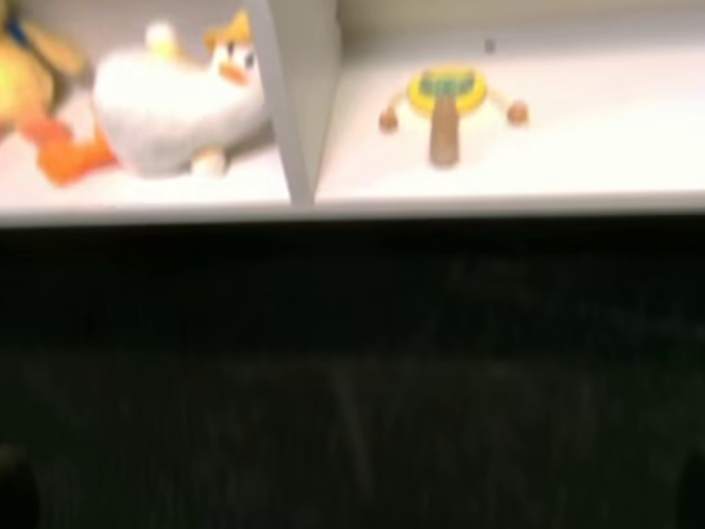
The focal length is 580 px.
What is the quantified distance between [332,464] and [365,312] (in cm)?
10.8

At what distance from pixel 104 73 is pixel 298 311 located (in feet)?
0.64

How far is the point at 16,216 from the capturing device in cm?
37.4

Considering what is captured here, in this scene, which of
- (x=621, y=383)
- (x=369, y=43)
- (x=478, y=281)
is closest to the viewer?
(x=621, y=383)

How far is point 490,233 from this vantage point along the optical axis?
0.43 meters

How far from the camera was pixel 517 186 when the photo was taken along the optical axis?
332mm

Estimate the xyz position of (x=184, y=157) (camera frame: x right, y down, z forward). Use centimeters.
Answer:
(-10.6, -6.7, 35.9)

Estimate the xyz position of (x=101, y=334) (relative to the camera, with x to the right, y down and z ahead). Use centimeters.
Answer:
(-18.3, 5.1, 40.7)

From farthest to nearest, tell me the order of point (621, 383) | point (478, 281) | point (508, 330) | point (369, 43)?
point (369, 43) → point (478, 281) → point (508, 330) → point (621, 383)

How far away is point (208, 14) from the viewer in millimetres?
433

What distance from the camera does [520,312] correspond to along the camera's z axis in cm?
38.1

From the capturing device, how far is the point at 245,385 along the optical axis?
365 mm

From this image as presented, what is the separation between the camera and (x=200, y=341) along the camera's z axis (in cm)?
39.2

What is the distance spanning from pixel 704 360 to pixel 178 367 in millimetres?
322

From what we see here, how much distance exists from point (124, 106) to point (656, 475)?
357mm

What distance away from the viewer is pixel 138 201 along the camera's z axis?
362mm

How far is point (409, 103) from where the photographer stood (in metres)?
0.40

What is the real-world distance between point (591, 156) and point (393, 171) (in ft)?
0.37

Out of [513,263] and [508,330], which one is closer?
[508,330]

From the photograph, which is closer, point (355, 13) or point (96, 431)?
point (96, 431)

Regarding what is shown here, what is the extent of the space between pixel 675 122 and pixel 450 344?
0.18 m

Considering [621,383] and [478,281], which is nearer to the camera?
[621,383]

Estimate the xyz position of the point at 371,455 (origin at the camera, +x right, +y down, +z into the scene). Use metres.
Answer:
(0.010, 0.109, 0.326)
